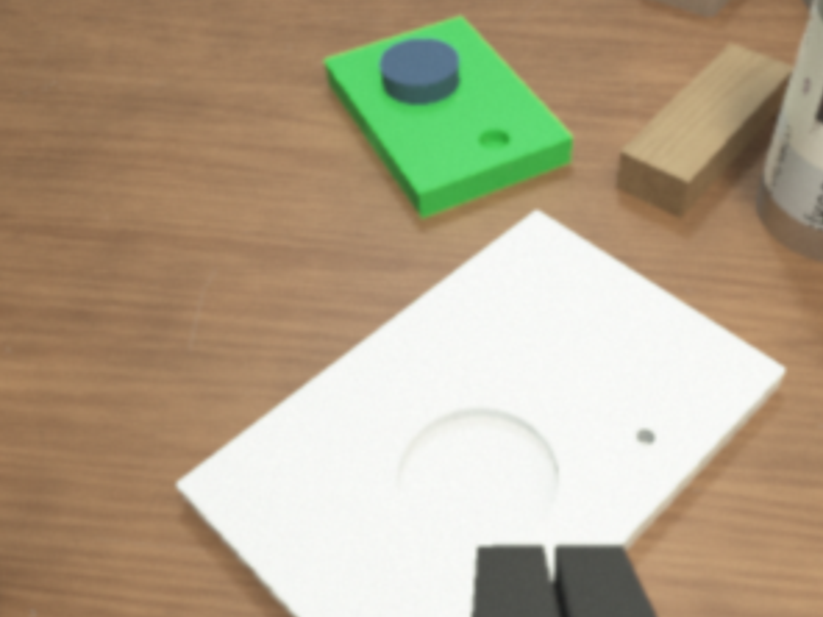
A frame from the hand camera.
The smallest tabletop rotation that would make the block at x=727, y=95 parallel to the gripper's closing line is 51°.
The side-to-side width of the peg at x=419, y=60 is 3 centimetres.
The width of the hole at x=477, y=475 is 5 centimetres.
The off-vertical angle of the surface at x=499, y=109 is 90°.
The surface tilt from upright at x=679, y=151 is 90°.
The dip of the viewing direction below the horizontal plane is 49°.
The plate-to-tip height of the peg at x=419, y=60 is 1 centimetre.
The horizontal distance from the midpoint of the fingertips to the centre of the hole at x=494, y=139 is 24 centimetres.
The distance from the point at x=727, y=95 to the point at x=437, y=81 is 12 centimetres.
